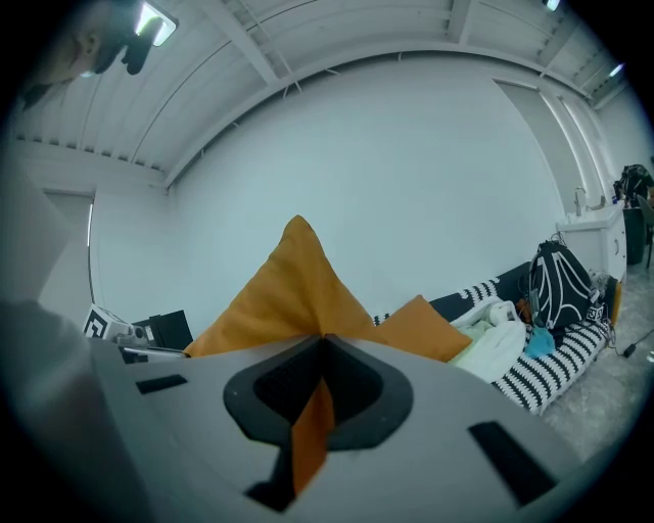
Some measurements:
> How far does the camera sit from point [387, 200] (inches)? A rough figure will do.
35 inches.
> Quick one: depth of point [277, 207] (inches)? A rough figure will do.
42 inches.
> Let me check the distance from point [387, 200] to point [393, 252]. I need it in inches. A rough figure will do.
13 inches.
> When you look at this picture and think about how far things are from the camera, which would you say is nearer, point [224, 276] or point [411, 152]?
Point [411, 152].
